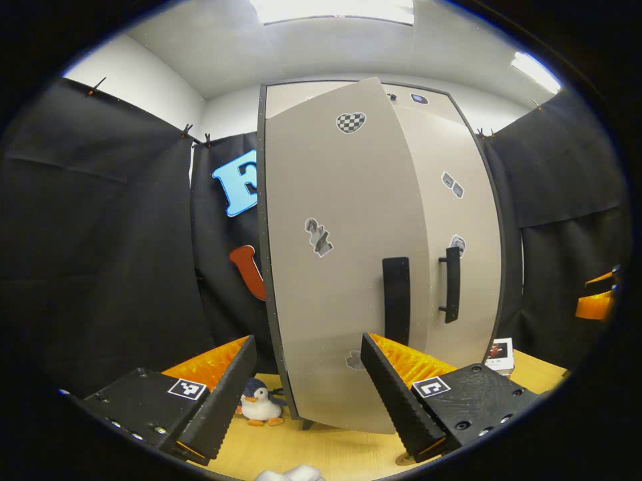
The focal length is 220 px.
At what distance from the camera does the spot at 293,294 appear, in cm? 35.1 cm.
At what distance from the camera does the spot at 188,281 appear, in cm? 83.5 cm.
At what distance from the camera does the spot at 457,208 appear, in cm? 31.8 cm.
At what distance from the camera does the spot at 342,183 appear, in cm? 31.5 cm.
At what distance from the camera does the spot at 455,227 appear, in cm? 31.3 cm.
